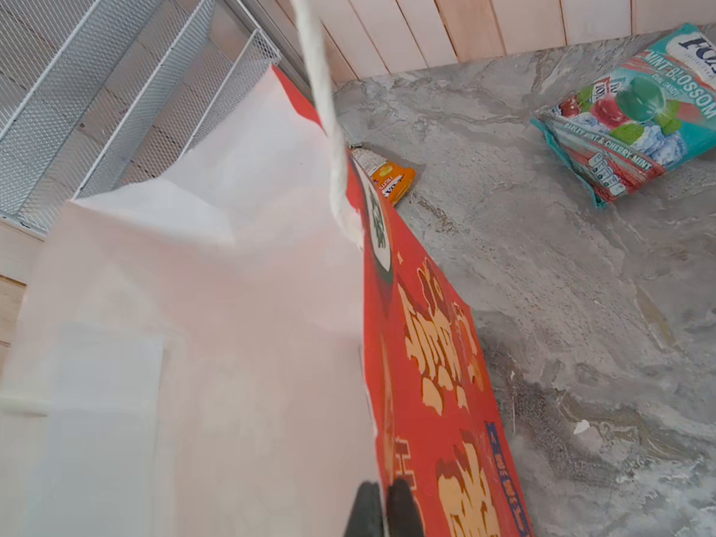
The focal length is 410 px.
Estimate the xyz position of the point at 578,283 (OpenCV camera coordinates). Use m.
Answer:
(0.190, 0.012, 0.335)

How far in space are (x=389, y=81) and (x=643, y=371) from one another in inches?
19.65

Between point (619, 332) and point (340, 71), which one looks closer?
point (619, 332)

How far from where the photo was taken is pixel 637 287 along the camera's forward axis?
309mm

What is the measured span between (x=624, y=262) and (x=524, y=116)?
7.80 inches

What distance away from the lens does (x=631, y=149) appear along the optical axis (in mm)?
324

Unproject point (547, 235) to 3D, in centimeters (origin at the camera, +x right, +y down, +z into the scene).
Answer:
(17.9, -2.9, 37.0)

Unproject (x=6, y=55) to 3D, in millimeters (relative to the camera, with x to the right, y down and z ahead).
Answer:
(-375, -214, 459)

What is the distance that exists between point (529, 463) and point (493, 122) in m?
0.34

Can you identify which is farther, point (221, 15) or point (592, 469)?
point (221, 15)

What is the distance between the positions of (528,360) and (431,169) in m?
0.25

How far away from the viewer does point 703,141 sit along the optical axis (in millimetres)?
299

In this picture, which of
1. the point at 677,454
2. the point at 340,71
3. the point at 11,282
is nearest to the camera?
the point at 677,454

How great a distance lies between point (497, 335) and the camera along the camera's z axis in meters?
0.36

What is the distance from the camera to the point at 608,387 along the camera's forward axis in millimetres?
293

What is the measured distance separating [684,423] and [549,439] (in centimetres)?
8.8

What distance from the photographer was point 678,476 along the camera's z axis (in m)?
0.25

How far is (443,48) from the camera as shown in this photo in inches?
21.02

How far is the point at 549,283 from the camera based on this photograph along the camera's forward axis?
35.0 centimetres

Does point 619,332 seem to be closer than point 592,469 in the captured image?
No

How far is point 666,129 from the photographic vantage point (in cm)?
31.1

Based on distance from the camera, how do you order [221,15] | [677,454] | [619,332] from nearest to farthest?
[677,454]
[619,332]
[221,15]

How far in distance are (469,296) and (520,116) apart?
0.21 metres
